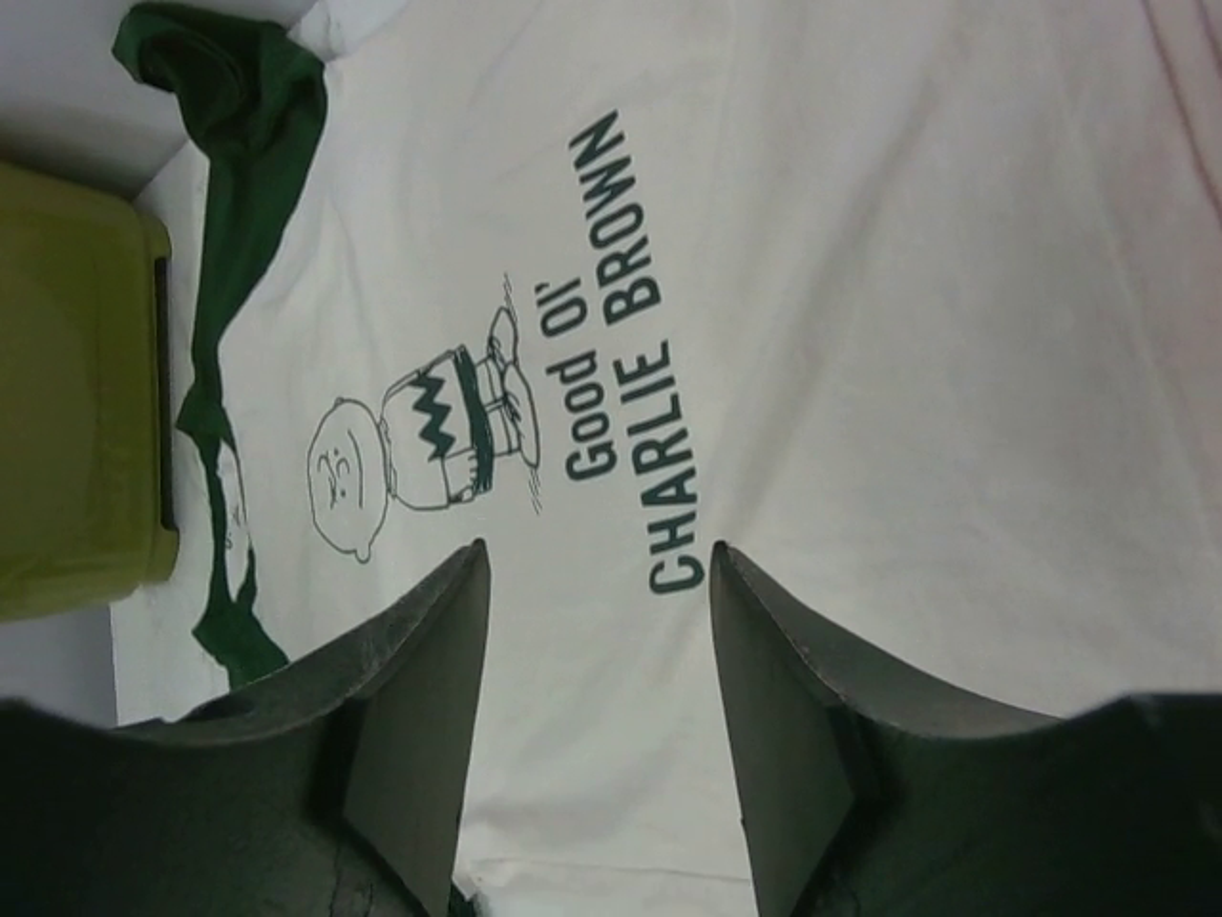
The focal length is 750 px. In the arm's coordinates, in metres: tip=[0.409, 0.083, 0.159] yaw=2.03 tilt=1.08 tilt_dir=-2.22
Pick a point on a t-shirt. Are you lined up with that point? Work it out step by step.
T-shirt: pixel (837, 287)
Spot straight below the gripper: (867, 534)
Offset right in the picture ≈ -0.007 m
Offset up in the picture ≈ 0.089 m
Picture right, in the arm's axes = (cos(yaw), sin(yaw)) = (cos(2.03), sin(2.03)) = (-0.443, 0.896)
Picture up, in the arm's axes = (-sin(yaw), cos(yaw)) = (-0.896, -0.443)
Move = offset right × picture right + offset up × picture up = -0.007 × (-0.443, 0.896) + 0.089 × (-0.896, -0.443) = (-0.077, -0.046) m
Target = tip + move = (0.409, 0.083) + (-0.077, -0.046) = (0.332, 0.037) m
Length of the move = √((-0.077)² + (-0.046)²) = 0.090 m
Lined up (within 0.02 m)? 0.090 ≥ 0.02, so no
